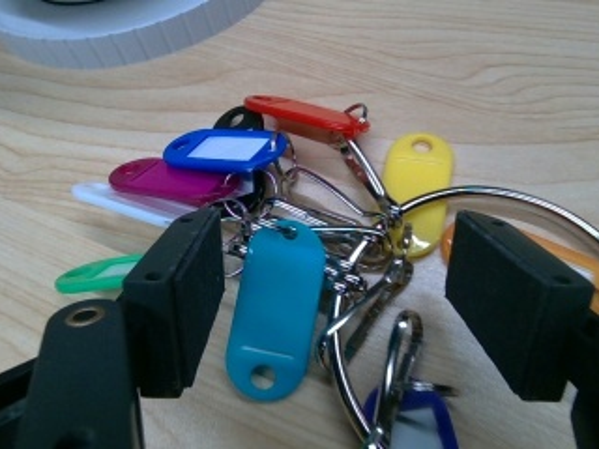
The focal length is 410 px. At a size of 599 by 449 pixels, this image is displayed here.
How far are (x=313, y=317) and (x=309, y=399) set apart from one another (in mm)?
23

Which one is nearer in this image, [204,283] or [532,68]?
[204,283]

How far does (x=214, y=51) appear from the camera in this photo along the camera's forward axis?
177 mm

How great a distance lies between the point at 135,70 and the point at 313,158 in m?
0.093

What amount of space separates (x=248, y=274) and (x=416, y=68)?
0.110 metres

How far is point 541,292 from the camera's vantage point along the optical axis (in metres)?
0.065

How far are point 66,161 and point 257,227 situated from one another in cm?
9.3

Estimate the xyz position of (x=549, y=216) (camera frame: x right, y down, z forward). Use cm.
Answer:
(7.7, -0.3, 12.5)

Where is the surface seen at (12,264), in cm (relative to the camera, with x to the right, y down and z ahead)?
(-9.7, 1.4, 13.7)

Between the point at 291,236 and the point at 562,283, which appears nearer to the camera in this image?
the point at 562,283

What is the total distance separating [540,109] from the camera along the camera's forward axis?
0.477 ft

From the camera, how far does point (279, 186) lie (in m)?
0.132

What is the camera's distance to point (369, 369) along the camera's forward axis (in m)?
0.111

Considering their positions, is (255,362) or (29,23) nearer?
(255,362)

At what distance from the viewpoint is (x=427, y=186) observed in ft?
0.431

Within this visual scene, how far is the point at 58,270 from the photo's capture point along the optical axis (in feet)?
0.442

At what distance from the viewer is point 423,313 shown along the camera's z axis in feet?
0.380
